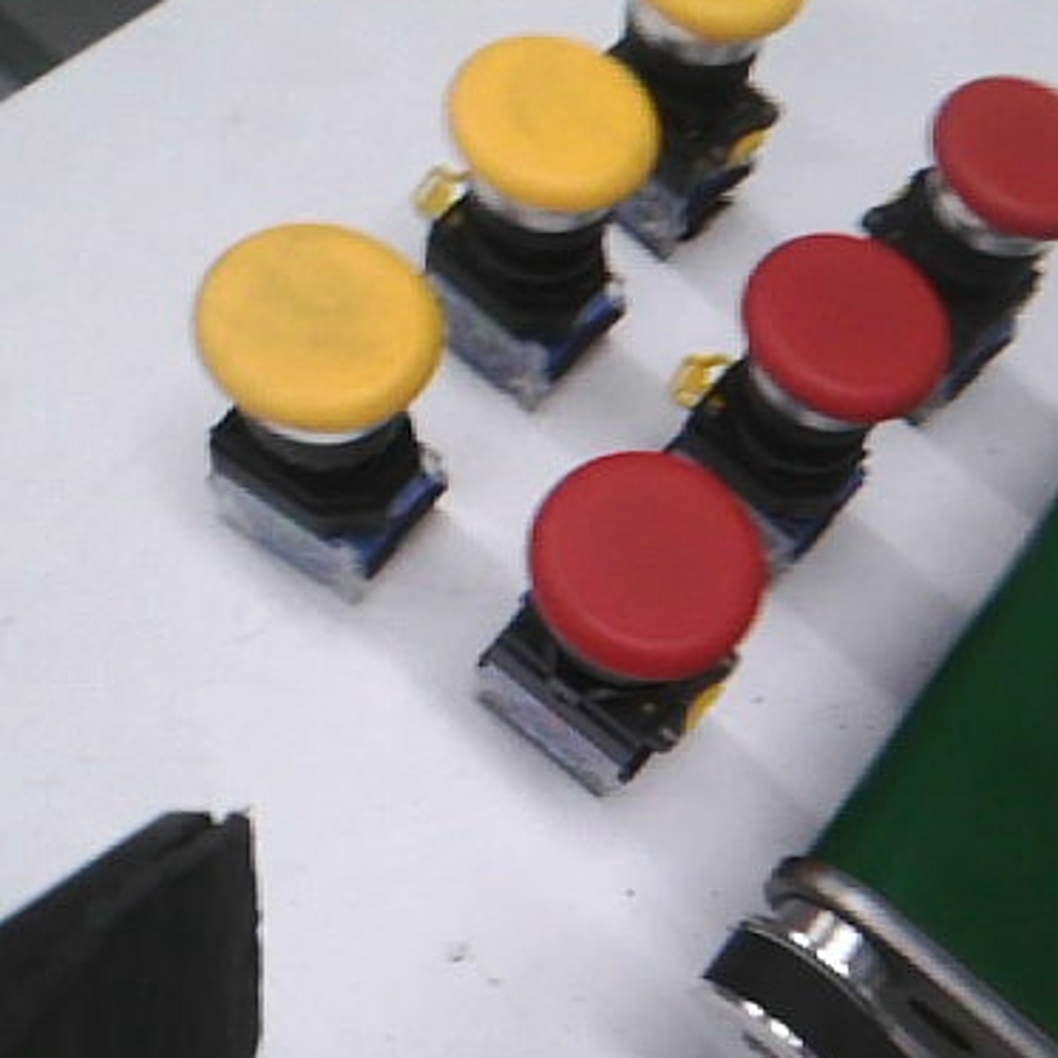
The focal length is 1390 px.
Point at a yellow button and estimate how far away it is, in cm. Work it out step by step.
Position in the image: (316, 324)
Opposite edges: (197, 329), (443, 329)
Size in the image = 443 − 197 = 246 px
True size ≈ 3.8 cm
Depth = focal length × true size ÷ size in the image = 1390 × 3.8 ÷ 246 = 21.5 cm
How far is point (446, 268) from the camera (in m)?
0.287
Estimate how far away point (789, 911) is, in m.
0.210
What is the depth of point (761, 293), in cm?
24.5
